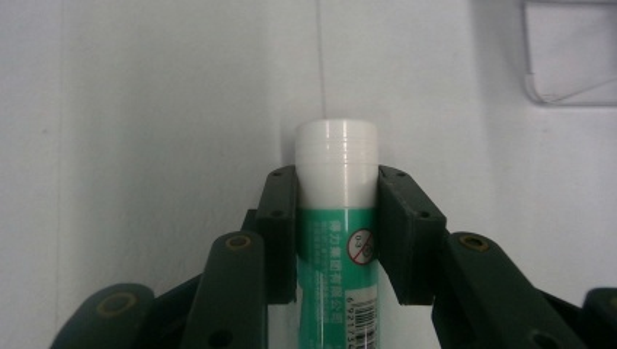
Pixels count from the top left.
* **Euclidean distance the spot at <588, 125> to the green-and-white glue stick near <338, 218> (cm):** 12
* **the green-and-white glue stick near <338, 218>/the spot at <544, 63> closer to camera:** green-and-white glue stick near <338, 218>
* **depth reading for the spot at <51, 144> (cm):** 11
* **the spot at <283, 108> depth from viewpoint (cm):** 11
